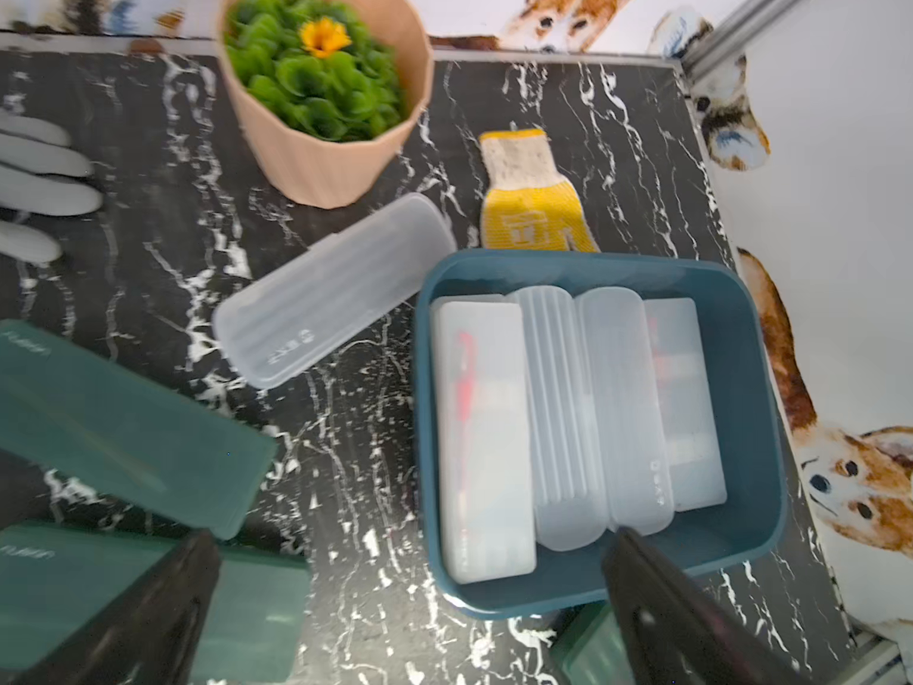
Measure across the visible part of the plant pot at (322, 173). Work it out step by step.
True span: about 12.6 cm
Edge pixels: (228, 91), (430, 91)
Span in pixels = 430 - 228 = 202 px
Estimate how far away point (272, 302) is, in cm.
31.2
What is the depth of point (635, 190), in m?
0.47
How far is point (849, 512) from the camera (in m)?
0.49
